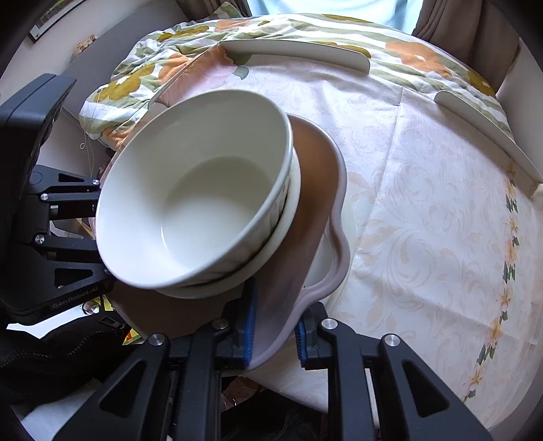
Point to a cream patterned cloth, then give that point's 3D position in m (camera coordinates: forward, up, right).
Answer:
(424, 203), at (0.160, 0.028, 0.146)

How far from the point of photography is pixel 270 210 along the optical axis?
0.248 ft

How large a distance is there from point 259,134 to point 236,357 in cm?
11.4

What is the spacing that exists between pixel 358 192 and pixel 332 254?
0.11 metres

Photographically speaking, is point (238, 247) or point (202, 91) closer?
point (238, 247)

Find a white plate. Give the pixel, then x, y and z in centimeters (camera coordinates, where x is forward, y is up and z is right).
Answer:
(325,267), at (9.1, -1.6, 2.4)

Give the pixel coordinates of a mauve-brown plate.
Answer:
(319, 189)

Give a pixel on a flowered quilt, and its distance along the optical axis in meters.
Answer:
(142, 78), 0.566 meters

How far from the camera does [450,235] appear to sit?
0.15m

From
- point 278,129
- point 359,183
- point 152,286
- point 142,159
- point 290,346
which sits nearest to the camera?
point 152,286

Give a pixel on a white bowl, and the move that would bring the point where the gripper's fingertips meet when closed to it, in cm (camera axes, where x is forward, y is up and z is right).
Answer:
[197,203], offset (0.5, 5.6, -5.2)

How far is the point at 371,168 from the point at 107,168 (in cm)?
34.9

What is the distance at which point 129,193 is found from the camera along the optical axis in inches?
4.57

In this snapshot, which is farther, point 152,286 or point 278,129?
point 278,129

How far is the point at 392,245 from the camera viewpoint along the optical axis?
0.16 m

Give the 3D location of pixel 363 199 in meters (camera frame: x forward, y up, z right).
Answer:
(0.172, 0.029, 0.082)

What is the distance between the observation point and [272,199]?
7.3 cm

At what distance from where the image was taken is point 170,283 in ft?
0.23

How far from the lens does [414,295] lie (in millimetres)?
141

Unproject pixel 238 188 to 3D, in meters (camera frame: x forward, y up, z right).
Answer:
(0.128, 0.027, -0.021)

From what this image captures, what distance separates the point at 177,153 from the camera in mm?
132

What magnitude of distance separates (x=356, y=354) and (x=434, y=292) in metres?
0.14
